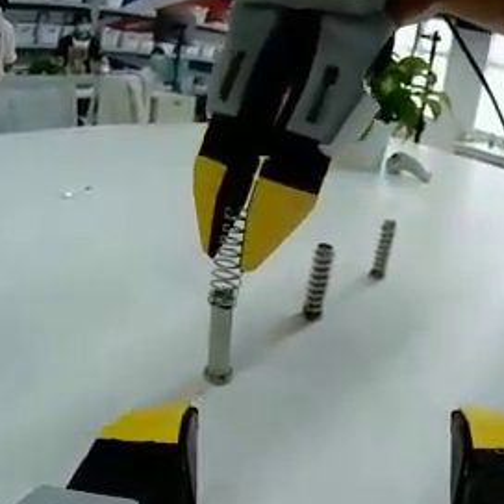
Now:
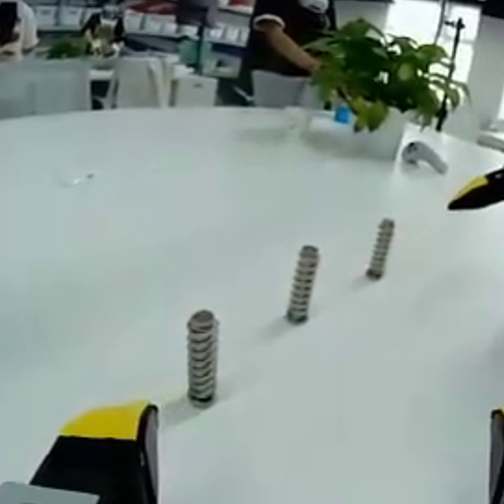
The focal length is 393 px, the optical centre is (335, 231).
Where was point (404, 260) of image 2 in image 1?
[401, 261]
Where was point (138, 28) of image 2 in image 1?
[115, 46]
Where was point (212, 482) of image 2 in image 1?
[255, 467]
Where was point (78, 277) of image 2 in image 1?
[91, 282]
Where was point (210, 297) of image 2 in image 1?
hidden
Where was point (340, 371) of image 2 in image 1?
[358, 360]
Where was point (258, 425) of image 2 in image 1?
[290, 411]
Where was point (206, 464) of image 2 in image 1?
[247, 450]
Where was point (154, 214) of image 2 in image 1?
[157, 223]
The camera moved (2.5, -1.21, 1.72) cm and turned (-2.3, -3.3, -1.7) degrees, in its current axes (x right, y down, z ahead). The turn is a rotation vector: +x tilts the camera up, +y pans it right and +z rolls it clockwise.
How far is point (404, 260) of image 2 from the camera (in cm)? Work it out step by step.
In image 1: (401, 261)
Lens distortion: small
Corrected for the turn = (401, 261) rotated by (2.3, 3.3, 1.7) degrees = (424, 248)
Shift in x = 424 - 404 = 20 px
Pixels from centre = 424 - 335 = 89 px
Depth = (focal length × move right - pixels from centre × move ahead) / shift = (393 × 2.5 - 89 × 1.72) / 20 = (982.5 - 153.08) / 20 = 829.42 / 20 = 41.5 cm
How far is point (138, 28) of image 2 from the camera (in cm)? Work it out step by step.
In image 1: (115, 46)
Lens distortion: too large to triangulate
Estimated depth ≈ 385.6 cm
